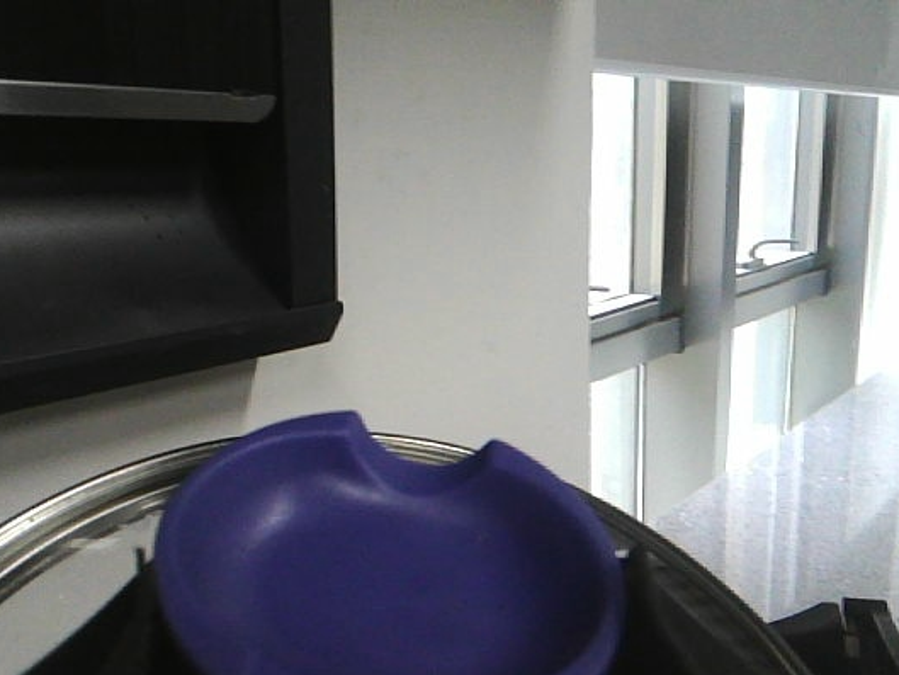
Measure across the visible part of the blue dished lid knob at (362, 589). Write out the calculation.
True span ≈ 5.7 cm
Opposite edges: (157, 549), (617, 639)
Apparent span = √((617 - 157)² + (639 - 549)²) = 469 px
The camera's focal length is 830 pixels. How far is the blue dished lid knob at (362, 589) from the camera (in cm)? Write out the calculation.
Depth = focal length × true span / apparent span = 830 × 5.7 / 469 = 10.1 cm
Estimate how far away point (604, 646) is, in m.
0.100
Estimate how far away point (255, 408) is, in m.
0.516
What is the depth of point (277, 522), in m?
0.120
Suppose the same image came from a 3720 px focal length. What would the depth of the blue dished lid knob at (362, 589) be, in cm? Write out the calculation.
Depth = focal length × true span / apparent span = 3720 × 5.7 / 469 = 45.2 cm
